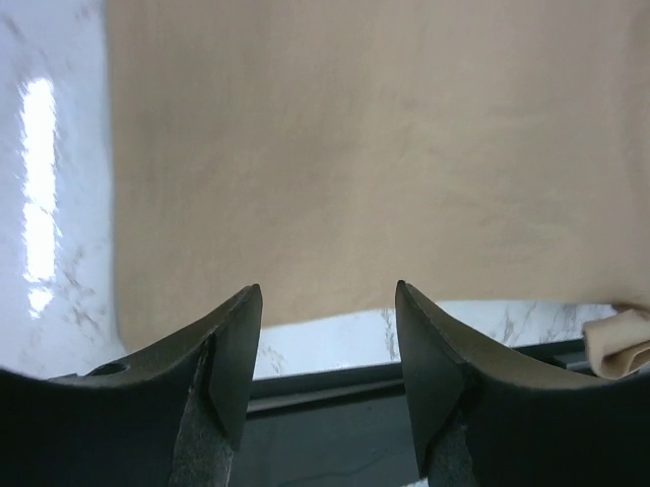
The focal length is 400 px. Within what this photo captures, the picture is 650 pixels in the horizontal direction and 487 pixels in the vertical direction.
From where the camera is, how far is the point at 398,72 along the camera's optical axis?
0.258m

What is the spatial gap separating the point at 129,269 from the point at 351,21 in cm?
19.4

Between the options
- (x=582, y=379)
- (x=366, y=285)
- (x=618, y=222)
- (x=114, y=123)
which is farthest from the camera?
(x=618, y=222)

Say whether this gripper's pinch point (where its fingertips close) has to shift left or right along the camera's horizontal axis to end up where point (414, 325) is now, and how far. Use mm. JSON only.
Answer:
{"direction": "right", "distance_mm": 26}

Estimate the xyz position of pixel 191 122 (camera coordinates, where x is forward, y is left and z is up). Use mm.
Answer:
(213, 75, 66)

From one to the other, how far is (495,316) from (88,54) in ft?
1.235

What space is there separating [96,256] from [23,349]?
0.064 metres

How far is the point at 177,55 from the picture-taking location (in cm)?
20.0

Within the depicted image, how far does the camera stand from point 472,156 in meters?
0.309

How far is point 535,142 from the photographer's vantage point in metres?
0.335

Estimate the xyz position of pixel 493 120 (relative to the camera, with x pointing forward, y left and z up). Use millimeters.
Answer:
(306, -126, 97)

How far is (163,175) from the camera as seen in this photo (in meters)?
0.215

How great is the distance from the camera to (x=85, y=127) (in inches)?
7.60

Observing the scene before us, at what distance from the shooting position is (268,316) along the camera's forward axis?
27.4cm

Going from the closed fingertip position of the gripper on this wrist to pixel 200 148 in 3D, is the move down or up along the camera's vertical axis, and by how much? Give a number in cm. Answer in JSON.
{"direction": "up", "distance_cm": 7.2}

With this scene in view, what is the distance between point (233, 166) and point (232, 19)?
77 millimetres

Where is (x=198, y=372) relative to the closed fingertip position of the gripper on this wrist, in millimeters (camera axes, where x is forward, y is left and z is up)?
(-69, 25, -7)

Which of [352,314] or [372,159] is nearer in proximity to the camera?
[372,159]

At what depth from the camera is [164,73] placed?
0.657 feet

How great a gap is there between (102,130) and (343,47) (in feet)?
0.466

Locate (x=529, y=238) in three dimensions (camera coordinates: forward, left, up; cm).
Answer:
(37.2, -18.7, 0.6)

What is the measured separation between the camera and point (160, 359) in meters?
0.081

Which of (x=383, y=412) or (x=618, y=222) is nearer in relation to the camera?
(x=383, y=412)

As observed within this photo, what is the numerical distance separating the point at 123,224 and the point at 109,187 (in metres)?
0.021

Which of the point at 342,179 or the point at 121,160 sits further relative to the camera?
the point at 342,179

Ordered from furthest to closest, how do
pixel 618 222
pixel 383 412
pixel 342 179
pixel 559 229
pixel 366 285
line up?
1. pixel 618 222
2. pixel 559 229
3. pixel 383 412
4. pixel 366 285
5. pixel 342 179

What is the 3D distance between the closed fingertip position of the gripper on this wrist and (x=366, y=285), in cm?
15.7
